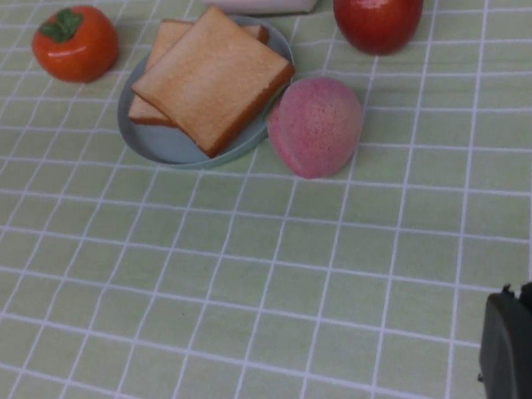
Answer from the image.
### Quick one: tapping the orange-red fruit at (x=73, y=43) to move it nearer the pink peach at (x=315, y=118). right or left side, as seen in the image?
left

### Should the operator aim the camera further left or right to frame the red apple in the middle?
right

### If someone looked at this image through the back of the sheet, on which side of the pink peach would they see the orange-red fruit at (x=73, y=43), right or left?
right

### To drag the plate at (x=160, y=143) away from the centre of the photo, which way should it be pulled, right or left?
left

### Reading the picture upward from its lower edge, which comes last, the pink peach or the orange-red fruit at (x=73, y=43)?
the orange-red fruit

